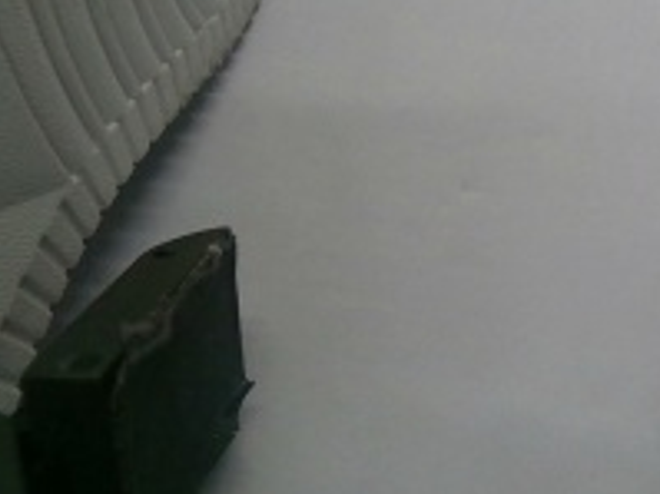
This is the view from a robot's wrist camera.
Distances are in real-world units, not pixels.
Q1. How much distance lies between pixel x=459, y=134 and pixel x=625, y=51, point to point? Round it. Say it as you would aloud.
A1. Four centimetres

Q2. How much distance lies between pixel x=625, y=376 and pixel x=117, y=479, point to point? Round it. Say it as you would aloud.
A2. Seven centimetres

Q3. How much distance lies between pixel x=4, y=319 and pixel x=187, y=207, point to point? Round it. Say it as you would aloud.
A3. Four centimetres

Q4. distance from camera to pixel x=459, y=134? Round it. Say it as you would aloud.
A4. Thirteen centimetres

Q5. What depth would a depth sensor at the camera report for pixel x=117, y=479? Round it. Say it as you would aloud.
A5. Six centimetres

